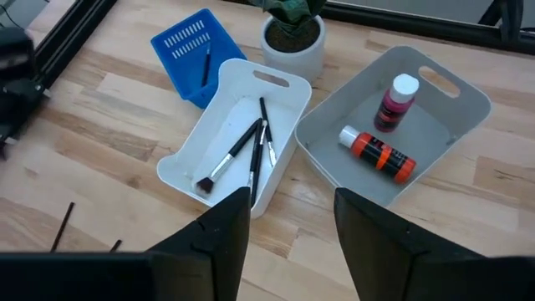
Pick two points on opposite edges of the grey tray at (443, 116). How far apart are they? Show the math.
Physical size ≈ 15.7 cm
Edges: (352, 79), (430, 166)
Apparent size = √((430 − 352)² + (166 − 79)²) = 117 px
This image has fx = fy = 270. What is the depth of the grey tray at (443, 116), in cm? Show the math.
Distance = focal length × physical size / apparent size = 270 × 15.7 / 117 = 36.2 cm
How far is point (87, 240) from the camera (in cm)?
40.0
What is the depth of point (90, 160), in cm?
45.3
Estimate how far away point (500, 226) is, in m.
0.322
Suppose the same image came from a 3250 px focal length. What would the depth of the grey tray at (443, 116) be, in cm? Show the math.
Distance = focal length × physical size / apparent size = 3250 × 15.7 / 117 = 436.1 cm
